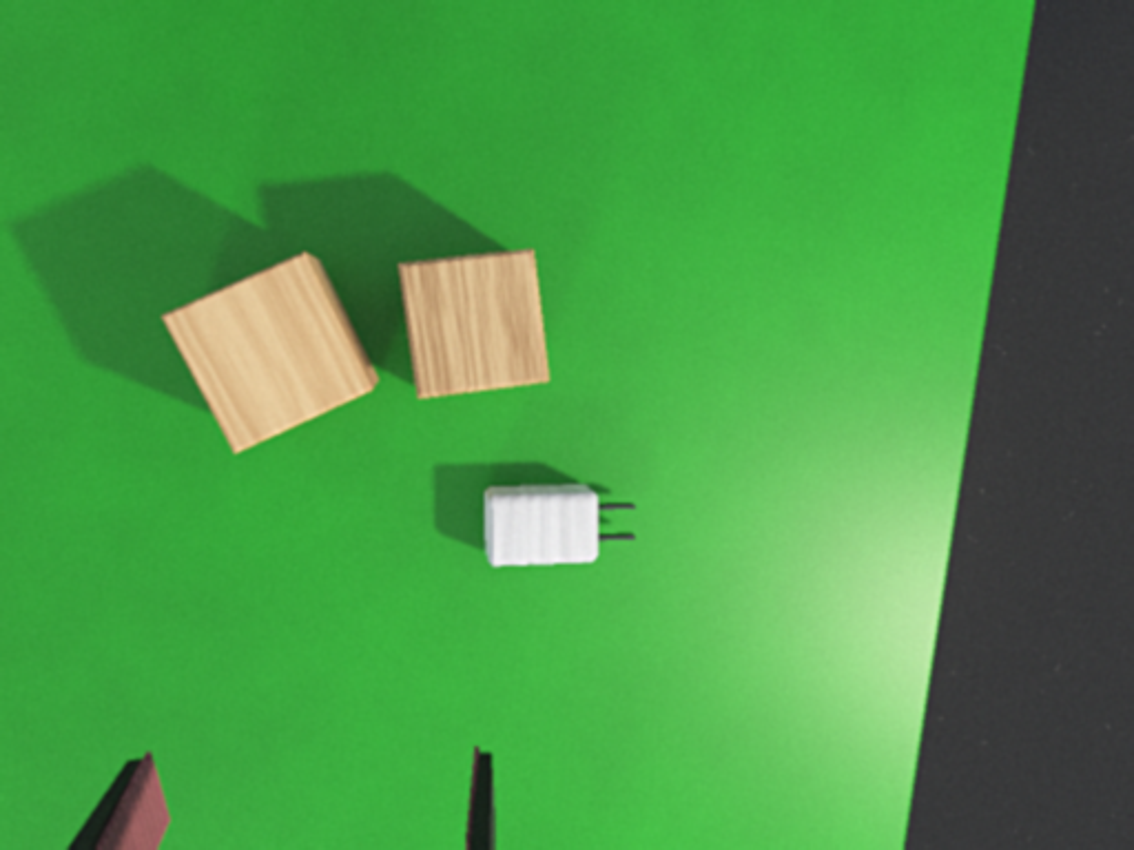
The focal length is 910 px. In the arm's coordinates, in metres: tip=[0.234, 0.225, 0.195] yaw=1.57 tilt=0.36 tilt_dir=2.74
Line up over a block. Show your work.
Block: at (271, 350)
Spot straight below the gripper: (381, 490)
Offset right in the image ≈ -0.032 m
Offset up in the image ≈ 0.058 m
Image right, in the arm's axes = (cos(yaw), sin(yaw)) = (cos(1.57), sin(1.57)) = (0.001, 1.000)
Image up, in the arm's axes = (-sin(yaw), cos(yaw)) = (-1.000, 0.001)
Move = offset right × image right + offset up × image up = -0.032 × (0.001, 1.000) + 0.058 × (-1.000, 0.001) = (-0.058, -0.032) m
Target = tip + move = (0.234, 0.225) + (-0.058, -0.032) = (0.176, 0.193) m
Length of the move = √((-0.058)² + (-0.032)²) = 0.066 m
Already lined up (within 0.02 m)? 0.066 ≥ 0.02, so no
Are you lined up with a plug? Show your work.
Plug: at (543, 523)
Spot straight below the gripper: (381, 490)
Offset right in the image ≈ 0.063 m
Offset up in the image ≈ -0.012 m
Image right, in the arm's axes = (cos(yaw), sin(yaw)) = (cos(1.57), sin(1.57)) = (0.001, 1.000)
Image up, in the arm's axes = (-sin(yaw), cos(yaw)) = (-1.000, 0.001)
Move = offset right × image right + offset up × image up = 0.063 × (0.001, 1.000) + (-0.012) × (-1.000, 0.001) = (0.012, 0.063) m
Target = tip + move = (0.234, 0.225) + (0.012, 0.063) = (0.246, 0.288) m
Length of the move = √(0.012² + 0.063²) = 0.064 m
Lined up (within 0.02 m)? 0.064 ≥ 0.02, so no
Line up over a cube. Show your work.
Cube: at (475, 322)
Spot straight below the gripper: (381, 490)
Offset right in the image ≈ 0.037 m
Offset up in the image ≈ 0.066 m
Image right, in the arm's axes = (cos(yaw), sin(yaw)) = (cos(1.57), sin(1.57)) = (0.001, 1.000)
Image up, in the arm's axes = (-sin(yaw), cos(yaw)) = (-1.000, 0.001)
Move = offset right × image right + offset up × image up = 0.037 × (0.001, 1.000) + 0.066 × (-1.000, 0.001) = (-0.066, 0.037) m
Target = tip + move = (0.234, 0.225) + (-0.066, 0.037) = (0.168, 0.262) m
Length of the move = √((-0.066)² + 0.037²) = 0.076 m
Already lined up (within 0.02 m)? 0.076 ≥ 0.02, so no
